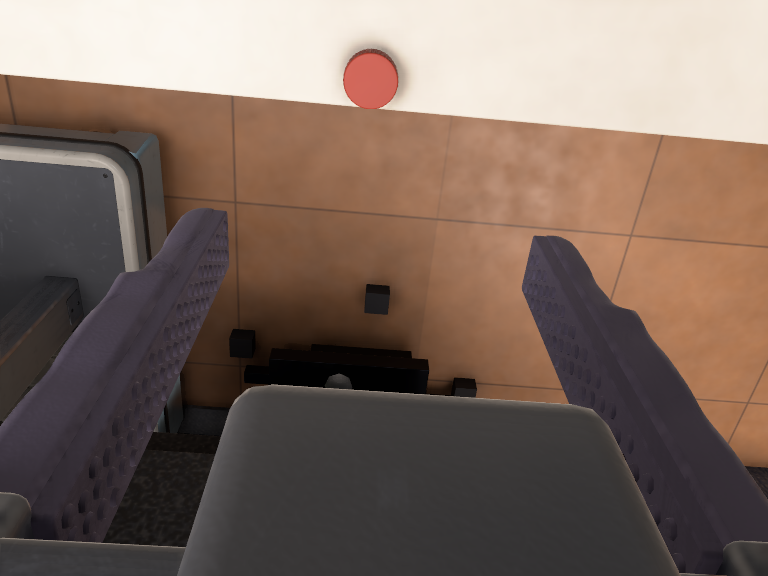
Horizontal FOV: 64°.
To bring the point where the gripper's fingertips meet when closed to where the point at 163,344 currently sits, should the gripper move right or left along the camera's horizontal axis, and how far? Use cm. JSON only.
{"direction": "left", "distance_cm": 4.0}

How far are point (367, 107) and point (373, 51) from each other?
33 millimetres

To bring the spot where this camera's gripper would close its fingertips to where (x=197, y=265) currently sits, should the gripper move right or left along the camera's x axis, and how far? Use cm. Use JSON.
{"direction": "left", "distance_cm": 4.0}

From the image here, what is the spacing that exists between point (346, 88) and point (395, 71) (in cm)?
3.2

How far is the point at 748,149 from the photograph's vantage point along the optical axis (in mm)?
1169

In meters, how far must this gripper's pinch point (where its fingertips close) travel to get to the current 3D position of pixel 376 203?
1.065

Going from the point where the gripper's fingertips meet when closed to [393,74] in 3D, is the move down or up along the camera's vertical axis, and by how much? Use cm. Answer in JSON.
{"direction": "up", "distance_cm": 12.0}

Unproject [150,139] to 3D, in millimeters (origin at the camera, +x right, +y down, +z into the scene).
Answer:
(-410, -261, 1087)

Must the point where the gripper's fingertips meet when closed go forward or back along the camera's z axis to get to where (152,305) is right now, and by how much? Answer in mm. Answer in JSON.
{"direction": "back", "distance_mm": 51}

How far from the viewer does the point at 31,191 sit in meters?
0.976

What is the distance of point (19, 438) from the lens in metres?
0.085

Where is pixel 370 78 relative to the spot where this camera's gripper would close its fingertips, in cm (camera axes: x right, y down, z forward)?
(-0.7, -11.7, 20.8)

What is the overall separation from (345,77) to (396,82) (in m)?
0.031

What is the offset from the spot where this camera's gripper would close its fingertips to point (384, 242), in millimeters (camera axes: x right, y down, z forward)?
(2, -83, 1095)

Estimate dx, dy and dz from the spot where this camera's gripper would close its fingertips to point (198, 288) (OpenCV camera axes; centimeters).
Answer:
(-3.9, 1.0, -3.4)

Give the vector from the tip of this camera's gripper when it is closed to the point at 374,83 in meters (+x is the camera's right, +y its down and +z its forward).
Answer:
(-0.005, -0.115, 0.210)

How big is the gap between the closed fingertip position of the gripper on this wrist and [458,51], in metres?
0.260

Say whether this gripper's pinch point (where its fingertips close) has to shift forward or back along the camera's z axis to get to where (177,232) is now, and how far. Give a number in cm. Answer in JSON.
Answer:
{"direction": "back", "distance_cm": 2.2}

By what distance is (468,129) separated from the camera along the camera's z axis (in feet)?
3.774

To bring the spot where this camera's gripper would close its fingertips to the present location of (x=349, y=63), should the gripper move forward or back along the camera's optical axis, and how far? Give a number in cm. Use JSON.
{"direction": "forward", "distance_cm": 20.5}
